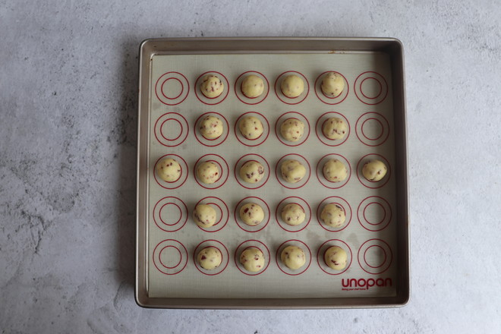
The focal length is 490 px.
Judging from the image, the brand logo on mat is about 56 millimeters long.
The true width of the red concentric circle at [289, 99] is 40 millimeters.
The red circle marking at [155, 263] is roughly 39 millimeters across.
